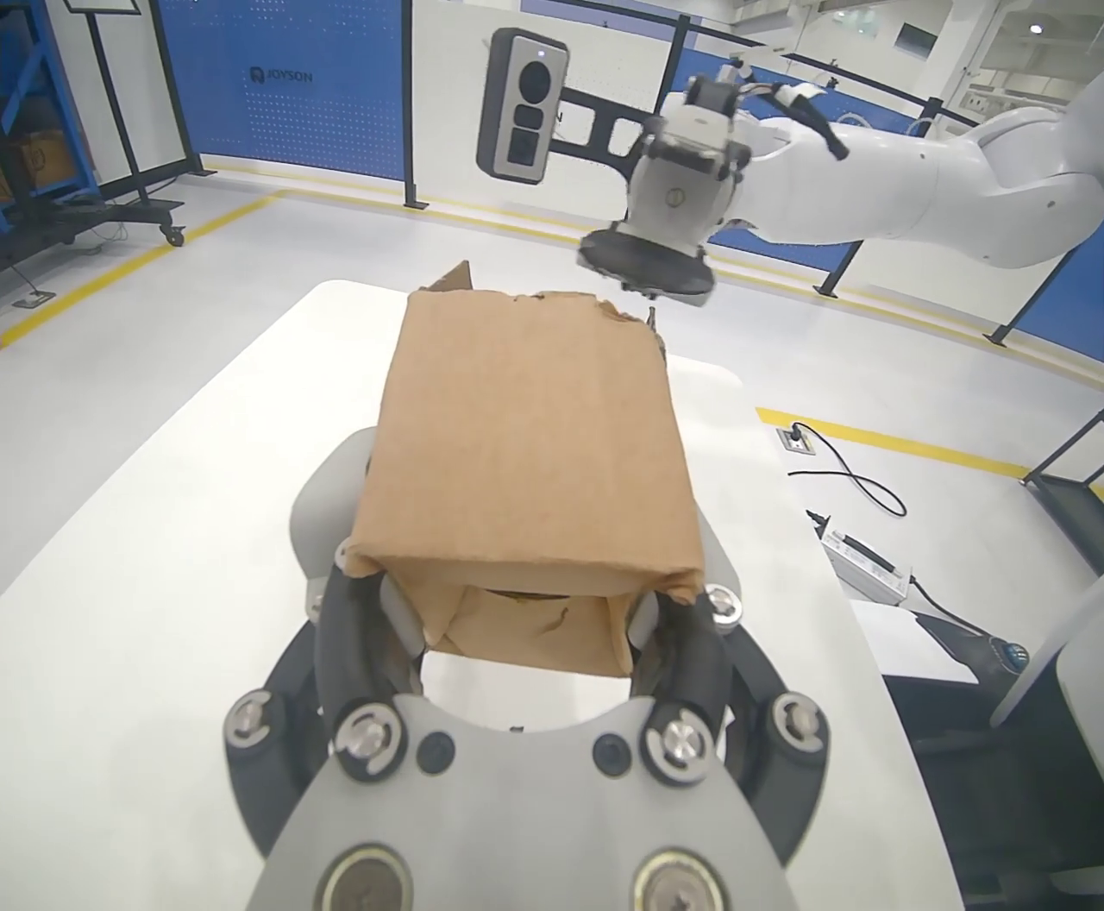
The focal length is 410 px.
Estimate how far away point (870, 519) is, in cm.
131.3
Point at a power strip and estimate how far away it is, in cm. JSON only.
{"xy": [864, 562], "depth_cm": 108.6}
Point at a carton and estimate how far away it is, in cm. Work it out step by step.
Pixel: (526, 430)
Endpoints: (372, 450), (694, 503)
Span in pixels = sqrt((694 - 372)^2 + (503 - 450)^2) = 326 px
Actual span: about 7.0 cm
Depth = focal length * actual span / span in pixels = 410 * 7.0 / 326 = 8.8 cm
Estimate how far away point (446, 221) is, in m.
2.616
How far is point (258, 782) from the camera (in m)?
0.061
